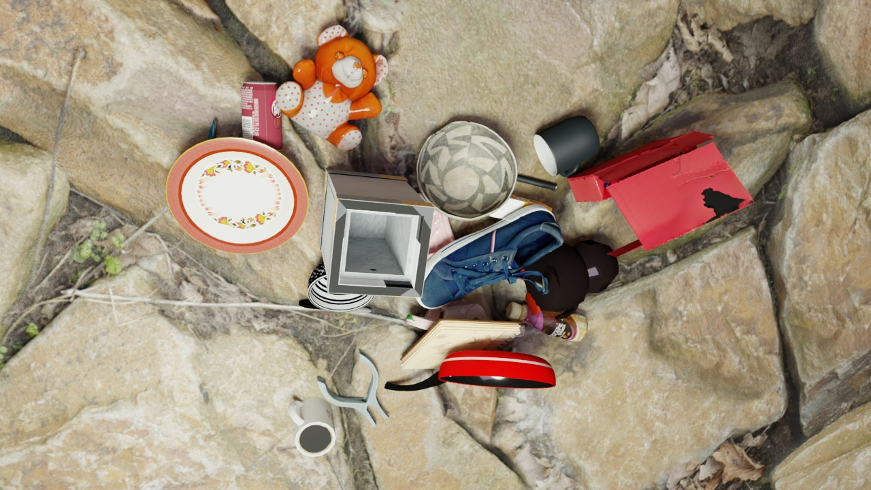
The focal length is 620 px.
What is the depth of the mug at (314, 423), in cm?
119.4
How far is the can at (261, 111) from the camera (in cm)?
102.7
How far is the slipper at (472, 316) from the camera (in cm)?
120.0
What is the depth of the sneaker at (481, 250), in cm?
111.6
